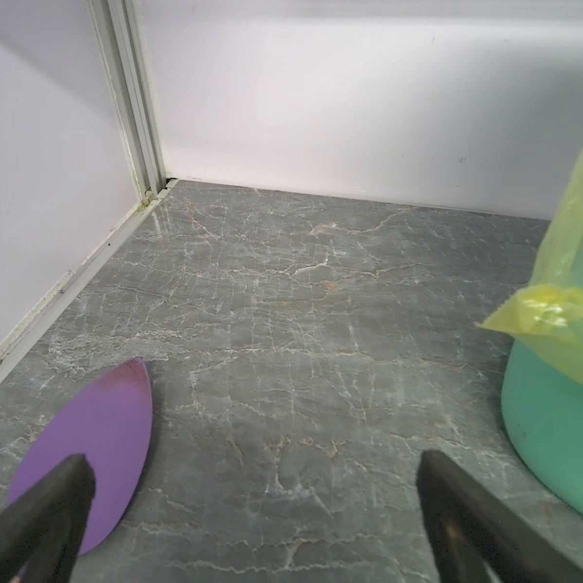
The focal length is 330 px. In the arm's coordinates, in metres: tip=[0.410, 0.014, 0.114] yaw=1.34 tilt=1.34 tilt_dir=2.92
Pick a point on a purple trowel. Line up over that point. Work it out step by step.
Purple trowel: pixel (100, 426)
Where the gripper would land: (250, 570)
Error right in the picture ≈ -0.090 m
Error up in the picture ≈ 0.064 m
Picture right, in the arm's axes = (cos(yaw), sin(yaw)) = (cos(1.34), sin(1.34)) = (0.229, 0.973)
Picture up, in the arm's axes = (-sin(yaw), cos(yaw)) = (-0.973, 0.229)
Move = error right × picture right + error up × picture up = -0.090 × (0.229, 0.973) + 0.064 × (-0.973, 0.229) = (-0.083, -0.073) m
New position = tip + move = (0.410, 0.014) + (-0.083, -0.073) = (0.327, -0.059) m
Length of the move = √((-0.083)² + (-0.073)²) = 0.111 m
Already lined up (within 0.02 m)? 0.111 ≥ 0.02, so no
